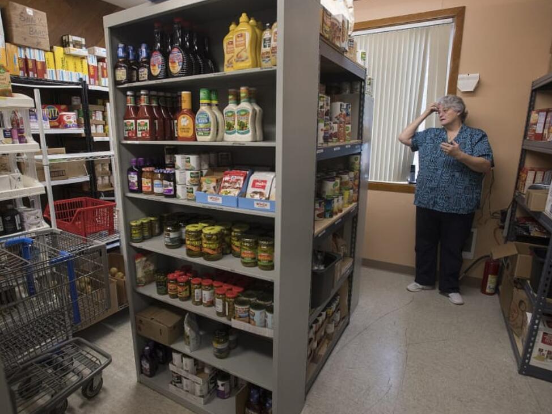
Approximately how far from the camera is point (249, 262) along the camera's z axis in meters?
1.62

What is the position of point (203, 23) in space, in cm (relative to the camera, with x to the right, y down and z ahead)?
(-41, -105, 184)

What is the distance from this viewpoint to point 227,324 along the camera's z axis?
1.91 meters

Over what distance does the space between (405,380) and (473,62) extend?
2.82 m

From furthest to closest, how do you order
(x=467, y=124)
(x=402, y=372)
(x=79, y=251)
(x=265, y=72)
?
(x=467, y=124) > (x=402, y=372) > (x=79, y=251) > (x=265, y=72)

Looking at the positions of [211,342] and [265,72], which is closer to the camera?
[265,72]

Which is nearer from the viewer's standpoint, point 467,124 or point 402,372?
point 402,372

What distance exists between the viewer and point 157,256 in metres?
2.12

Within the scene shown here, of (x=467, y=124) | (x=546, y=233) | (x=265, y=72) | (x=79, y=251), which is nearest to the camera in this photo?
(x=265, y=72)

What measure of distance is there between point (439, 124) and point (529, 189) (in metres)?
1.05

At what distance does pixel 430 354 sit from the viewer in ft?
8.24

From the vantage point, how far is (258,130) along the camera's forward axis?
1541mm

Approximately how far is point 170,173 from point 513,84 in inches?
124

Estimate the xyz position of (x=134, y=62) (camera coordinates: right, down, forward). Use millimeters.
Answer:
(-772, -790, 1730)

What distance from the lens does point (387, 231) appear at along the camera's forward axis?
3880mm

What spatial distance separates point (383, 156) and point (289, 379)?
2.78 metres

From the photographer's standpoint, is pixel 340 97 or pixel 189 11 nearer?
pixel 189 11

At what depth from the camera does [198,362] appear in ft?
6.42

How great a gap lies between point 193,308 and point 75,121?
2.37 metres

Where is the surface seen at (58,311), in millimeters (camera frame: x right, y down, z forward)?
(-1146, 551, 1653)

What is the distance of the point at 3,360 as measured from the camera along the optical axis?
1.49 m

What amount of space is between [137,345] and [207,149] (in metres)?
1.33

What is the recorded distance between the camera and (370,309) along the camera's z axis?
3.08 metres
